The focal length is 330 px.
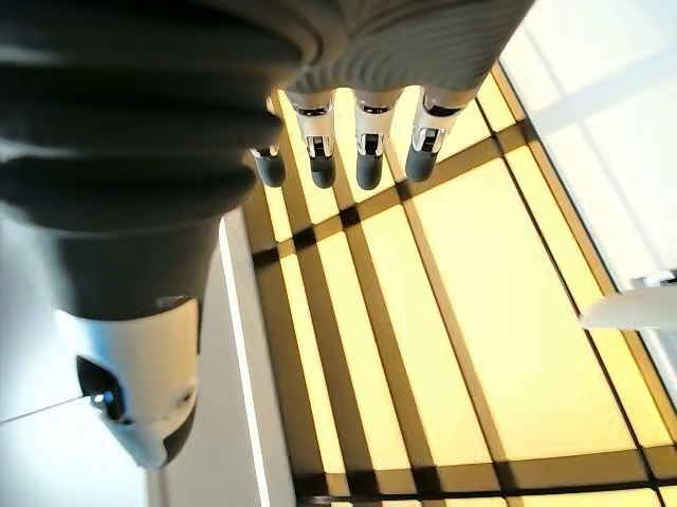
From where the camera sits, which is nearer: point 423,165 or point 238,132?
point 238,132

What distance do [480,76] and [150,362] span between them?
0.112m

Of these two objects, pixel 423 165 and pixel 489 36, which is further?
pixel 423 165

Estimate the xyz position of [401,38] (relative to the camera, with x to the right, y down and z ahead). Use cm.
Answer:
(1.7, -5.1, 7.4)

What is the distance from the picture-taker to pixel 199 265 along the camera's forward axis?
7.1cm

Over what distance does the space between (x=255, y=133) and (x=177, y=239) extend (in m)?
0.025

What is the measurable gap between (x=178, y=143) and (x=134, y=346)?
1.68 inches

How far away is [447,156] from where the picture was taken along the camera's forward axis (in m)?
0.971

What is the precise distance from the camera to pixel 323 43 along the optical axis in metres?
0.064

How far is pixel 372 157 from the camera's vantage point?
0.165 meters

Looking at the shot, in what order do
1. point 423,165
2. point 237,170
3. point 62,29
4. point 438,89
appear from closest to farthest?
1. point 62,29
2. point 237,170
3. point 438,89
4. point 423,165

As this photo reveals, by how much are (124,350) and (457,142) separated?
3.478ft

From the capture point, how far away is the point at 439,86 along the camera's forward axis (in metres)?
0.094

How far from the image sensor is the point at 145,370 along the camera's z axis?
2.91 inches

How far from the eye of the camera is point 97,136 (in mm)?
51

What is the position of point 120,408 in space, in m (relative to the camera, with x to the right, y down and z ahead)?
(-0.046, 0.032, 0.076)

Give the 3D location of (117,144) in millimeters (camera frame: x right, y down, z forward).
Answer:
(-32, -19, 52)

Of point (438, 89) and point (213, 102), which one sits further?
point (438, 89)

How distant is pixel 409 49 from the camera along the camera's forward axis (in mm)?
77

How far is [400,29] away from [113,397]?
0.101m

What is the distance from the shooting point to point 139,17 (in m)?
0.046

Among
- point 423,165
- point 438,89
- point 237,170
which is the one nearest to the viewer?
point 237,170
